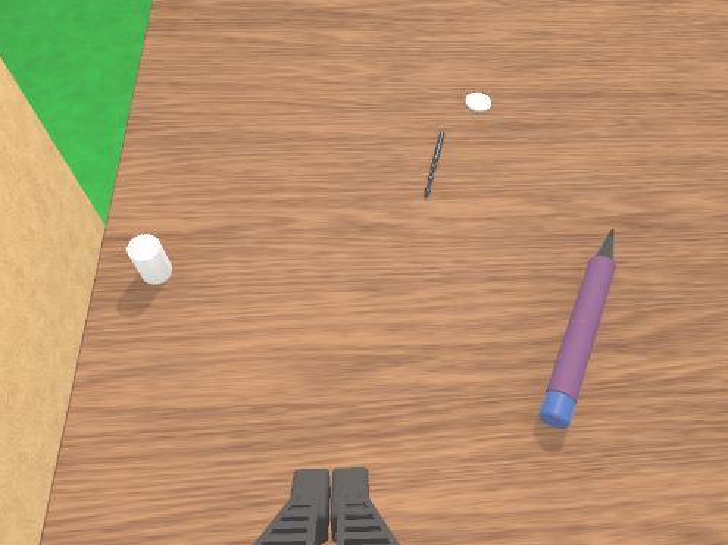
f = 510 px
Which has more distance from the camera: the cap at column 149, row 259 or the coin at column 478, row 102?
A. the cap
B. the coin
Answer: B
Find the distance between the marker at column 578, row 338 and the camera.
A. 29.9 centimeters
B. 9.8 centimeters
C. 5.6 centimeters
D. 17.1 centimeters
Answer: A
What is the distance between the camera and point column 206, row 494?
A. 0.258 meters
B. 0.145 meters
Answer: A
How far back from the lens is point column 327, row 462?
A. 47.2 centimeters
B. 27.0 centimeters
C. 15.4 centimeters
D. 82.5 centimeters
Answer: B
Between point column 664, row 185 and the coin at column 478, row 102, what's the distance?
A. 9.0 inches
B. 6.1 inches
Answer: B
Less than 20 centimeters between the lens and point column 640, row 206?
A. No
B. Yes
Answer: A
